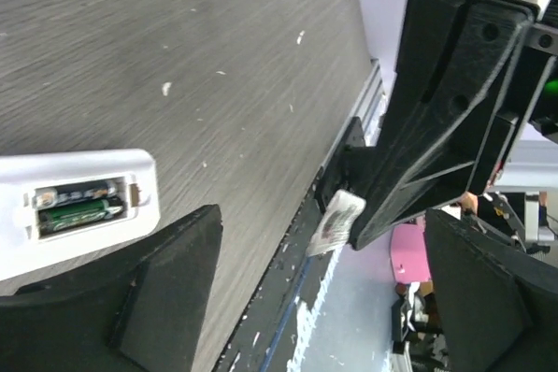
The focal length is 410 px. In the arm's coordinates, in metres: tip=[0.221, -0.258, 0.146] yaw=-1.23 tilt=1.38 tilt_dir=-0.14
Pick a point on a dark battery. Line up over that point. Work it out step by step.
Dark battery: pixel (51, 197)
Where the gripper would land: (97, 216)
Error right in the image ≈ -0.024 m
Error up in the image ≈ 0.006 m
Image right, in the arm's axes = (cos(yaw), sin(yaw)) = (cos(-1.23), sin(-1.23)) = (0.334, -0.942)
Image up, in the arm's axes = (-sin(yaw), cos(yaw)) = (0.942, 0.334)
Move = error right × image right + error up × image up = -0.024 × (0.334, -0.942) + 0.006 × (0.942, 0.334) = (-0.002, 0.025) m
New position = tip + move = (0.221, -0.258) + (-0.002, 0.025) = (0.219, -0.233) m
Length of the move = √((-0.002)² + 0.025²) = 0.025 m
Lined up already (within 0.02 m)? 0.025 ≥ 0.02, so no
